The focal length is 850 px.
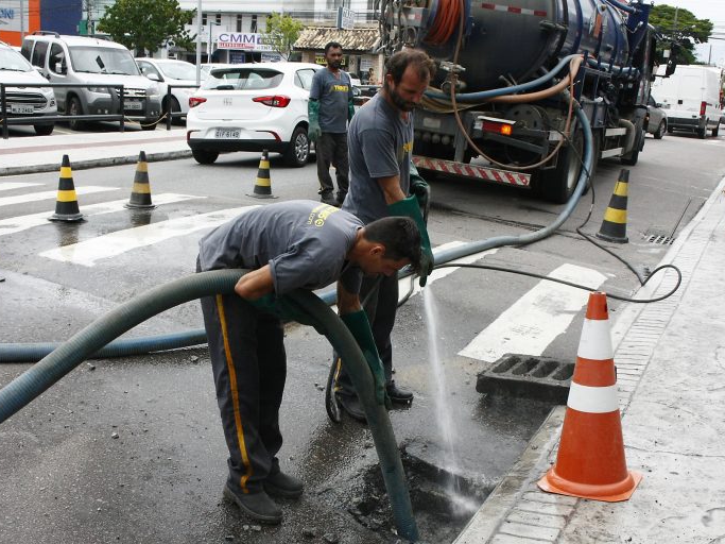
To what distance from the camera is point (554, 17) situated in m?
10.3

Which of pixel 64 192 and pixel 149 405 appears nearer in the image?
pixel 149 405

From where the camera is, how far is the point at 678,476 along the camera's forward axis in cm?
388

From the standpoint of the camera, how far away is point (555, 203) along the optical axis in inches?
468

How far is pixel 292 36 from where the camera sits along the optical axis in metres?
61.6

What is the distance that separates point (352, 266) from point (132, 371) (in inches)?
83.0

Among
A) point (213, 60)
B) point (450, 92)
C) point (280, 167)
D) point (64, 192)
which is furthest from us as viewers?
point (213, 60)

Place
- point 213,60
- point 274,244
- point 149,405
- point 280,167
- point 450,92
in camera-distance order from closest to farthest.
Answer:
1. point 274,244
2. point 149,405
3. point 450,92
4. point 280,167
5. point 213,60

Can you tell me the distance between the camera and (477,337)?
6.07 m

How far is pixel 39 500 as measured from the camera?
11.5ft

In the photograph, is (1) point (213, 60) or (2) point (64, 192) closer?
(2) point (64, 192)

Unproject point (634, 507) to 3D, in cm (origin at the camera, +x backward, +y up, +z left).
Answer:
(-360, -99, -115)

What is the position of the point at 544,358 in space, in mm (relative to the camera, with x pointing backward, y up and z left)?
(-5441, -552, -1158)

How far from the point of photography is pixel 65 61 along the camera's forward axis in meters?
19.9

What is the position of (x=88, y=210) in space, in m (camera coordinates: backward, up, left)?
(-9.10, 0.65, 2.93)

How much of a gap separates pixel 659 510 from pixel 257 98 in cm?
1074

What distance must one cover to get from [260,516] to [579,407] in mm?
1463

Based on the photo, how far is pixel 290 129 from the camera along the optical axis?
13.4 meters

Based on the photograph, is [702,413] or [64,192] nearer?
[702,413]

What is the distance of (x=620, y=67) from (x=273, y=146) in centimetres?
586

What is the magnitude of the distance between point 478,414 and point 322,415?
90 centimetres

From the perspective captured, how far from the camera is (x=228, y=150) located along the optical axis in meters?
13.5

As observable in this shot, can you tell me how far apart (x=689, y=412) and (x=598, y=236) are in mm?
5495
